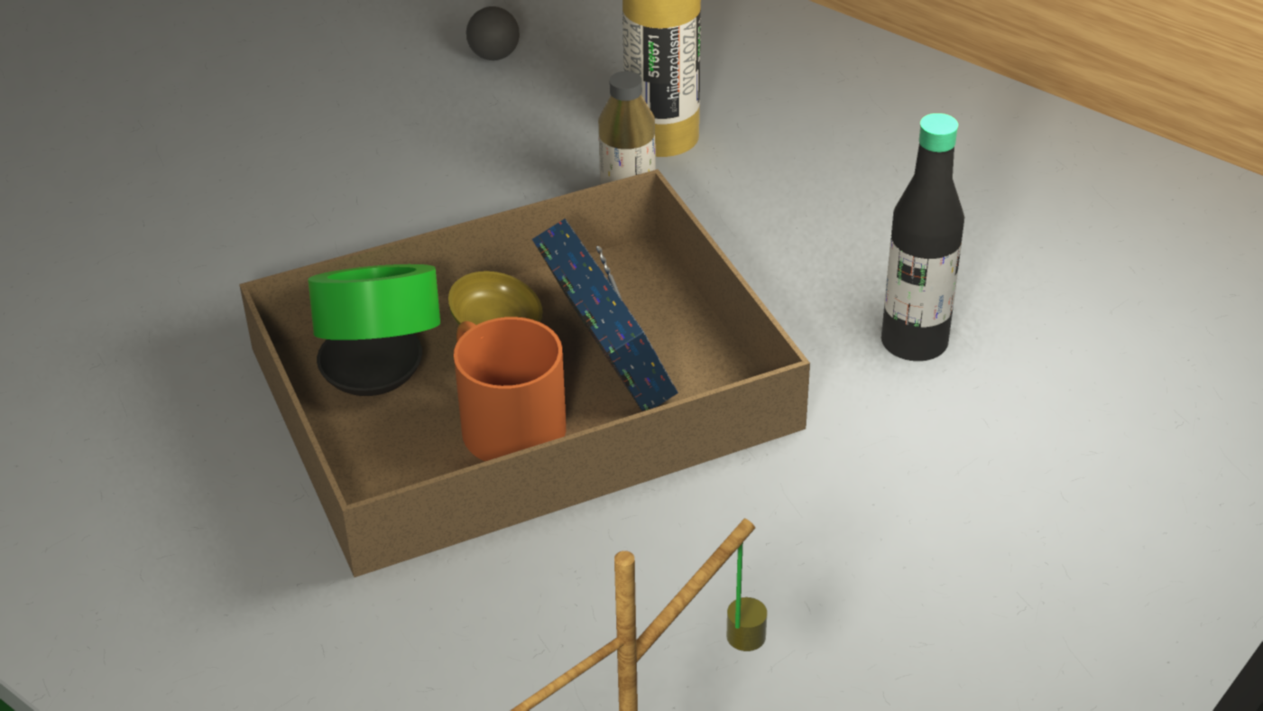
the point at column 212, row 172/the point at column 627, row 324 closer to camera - the point at column 627, row 324
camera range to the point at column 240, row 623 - 1.43 m
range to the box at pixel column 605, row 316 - 1.55 m
